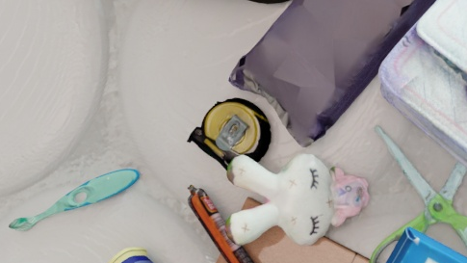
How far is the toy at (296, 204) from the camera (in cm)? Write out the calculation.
Edge pixels: (233, 184), (366, 182)
Real size ≈ 11.1 cm
Apparent size = √((366 − 233)² + (184 − 182)²) = 133 px
Focal length ≈ 880 px
Distance = focal length × real size ÷ apparent size = 880 × 11.1 ÷ 133 = 73.4 cm
